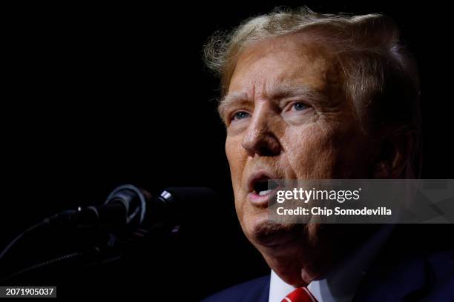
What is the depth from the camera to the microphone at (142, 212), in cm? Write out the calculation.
Edges: (60, 213), (208, 213)
True span across the line of sight ≈ 13.4 cm
Apparent span = 208 − 60 = 148 px
Focal length ≈ 3160 px
Distance from the camera = focal length × true span ÷ apparent span = 3160 × 13.4 ÷ 148 = 286.1 cm
